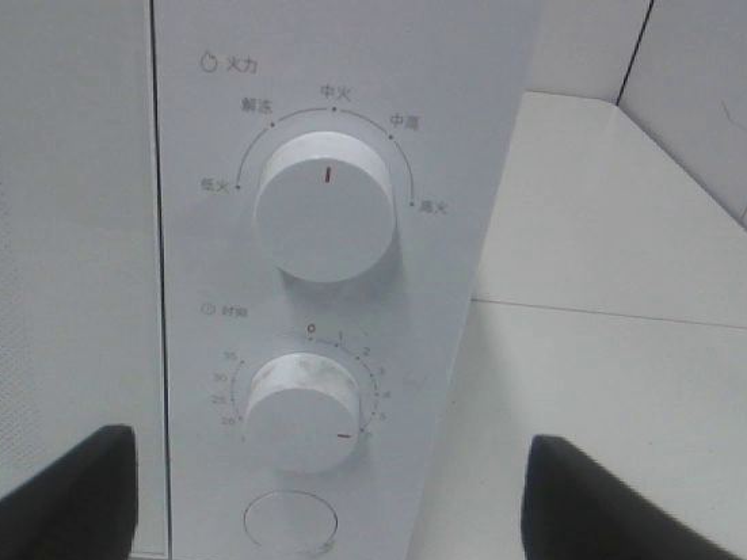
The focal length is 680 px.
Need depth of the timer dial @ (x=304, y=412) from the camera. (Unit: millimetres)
That's 204 millimetres.
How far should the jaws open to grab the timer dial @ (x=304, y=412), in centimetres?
About 3.5 centimetres, judging by the image.
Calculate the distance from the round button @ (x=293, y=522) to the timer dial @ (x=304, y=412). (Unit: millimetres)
Straight line: 71 millimetres.
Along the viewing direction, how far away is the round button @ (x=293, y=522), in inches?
It's roughly 10.0 inches from the lens.
